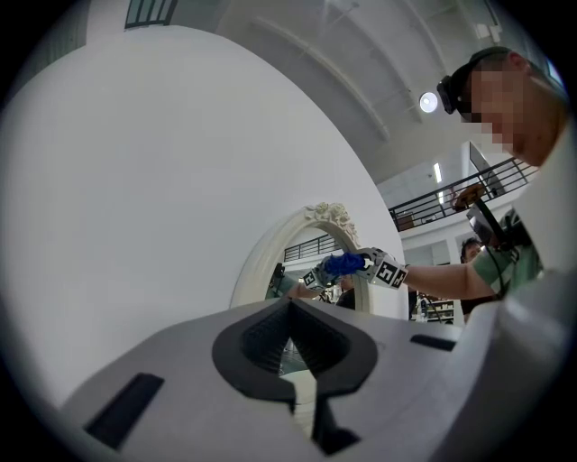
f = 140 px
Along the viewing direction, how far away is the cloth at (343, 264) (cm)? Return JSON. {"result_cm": 44.2}
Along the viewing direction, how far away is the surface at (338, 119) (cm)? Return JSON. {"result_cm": 333.6}
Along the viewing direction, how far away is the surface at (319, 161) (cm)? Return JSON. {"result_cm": 63.8}
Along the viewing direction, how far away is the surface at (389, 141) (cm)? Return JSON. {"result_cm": 332.8}
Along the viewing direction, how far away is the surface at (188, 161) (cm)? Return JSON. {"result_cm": 25.2}
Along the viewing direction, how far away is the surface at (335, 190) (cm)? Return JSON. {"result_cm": 64.7}
